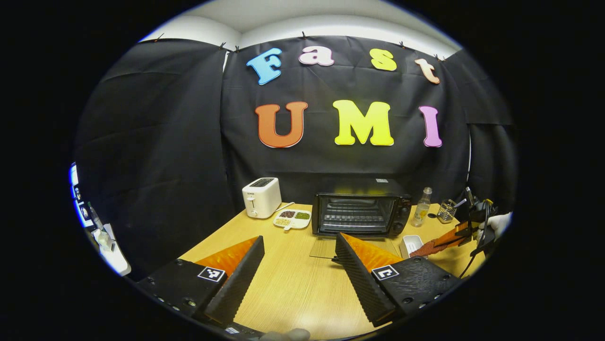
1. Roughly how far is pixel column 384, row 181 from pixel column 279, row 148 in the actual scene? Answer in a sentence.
Pixel column 279, row 148 lies at a distance from pixel column 384, row 181 of about 559 mm.
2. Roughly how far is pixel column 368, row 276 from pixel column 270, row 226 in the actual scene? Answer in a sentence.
Pixel column 270, row 226 lies at a distance from pixel column 368, row 276 of about 551 mm.
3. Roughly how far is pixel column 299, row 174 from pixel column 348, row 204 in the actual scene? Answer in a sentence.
Pixel column 348, row 204 lies at a distance from pixel column 299, row 174 of about 315 mm.
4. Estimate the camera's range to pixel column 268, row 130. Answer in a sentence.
By my estimate, pixel column 268, row 130 is 787 mm from the camera.
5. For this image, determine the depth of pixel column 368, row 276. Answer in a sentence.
Relative to the camera, pixel column 368, row 276 sits at a depth of 65 mm.
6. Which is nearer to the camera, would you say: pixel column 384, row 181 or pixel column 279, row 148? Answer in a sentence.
In this photo, of pixel column 384, row 181 and pixel column 279, row 148, the one closer to the camera is pixel column 384, row 181.
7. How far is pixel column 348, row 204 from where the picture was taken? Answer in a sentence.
The camera sees pixel column 348, row 204 at a depth of 630 mm.
